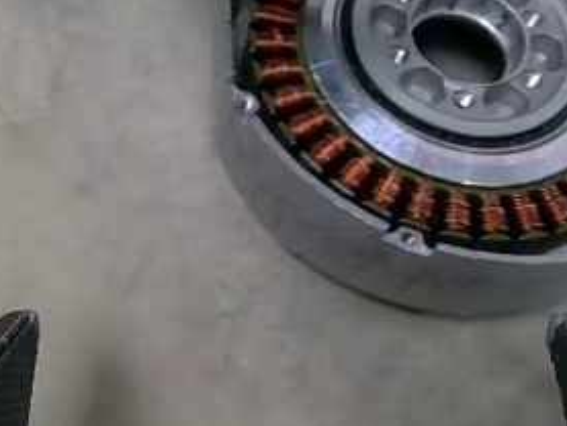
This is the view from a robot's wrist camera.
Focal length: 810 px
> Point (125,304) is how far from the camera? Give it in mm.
139 millimetres.
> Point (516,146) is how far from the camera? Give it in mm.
138 millimetres.
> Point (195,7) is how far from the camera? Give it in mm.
172 millimetres.
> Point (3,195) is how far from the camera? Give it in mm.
145 millimetres.
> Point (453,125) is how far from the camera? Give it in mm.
137 millimetres.
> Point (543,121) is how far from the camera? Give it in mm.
140 millimetres.
